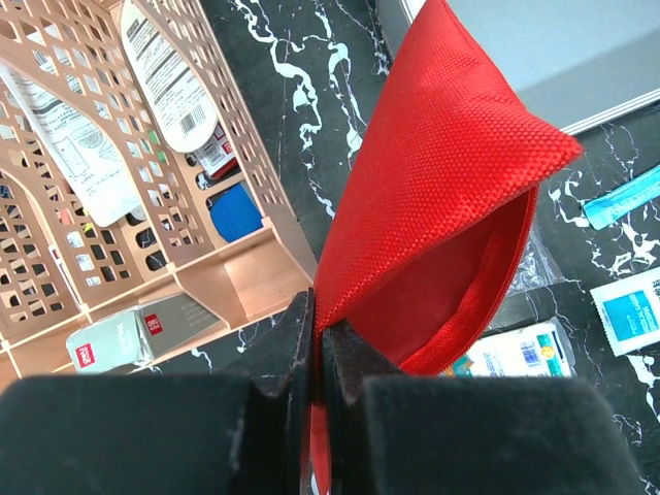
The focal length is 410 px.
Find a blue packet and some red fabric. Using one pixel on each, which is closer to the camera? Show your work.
Blue packet: pixel (608, 208), depth ≈ 32.3 cm
Red fabric: pixel (427, 237), depth ≈ 9.1 cm
Compare the depths: 9.1 < 32.3
Closer to the camera: red fabric
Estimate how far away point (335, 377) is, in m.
0.08
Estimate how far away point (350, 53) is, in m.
0.35
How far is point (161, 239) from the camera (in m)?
0.29
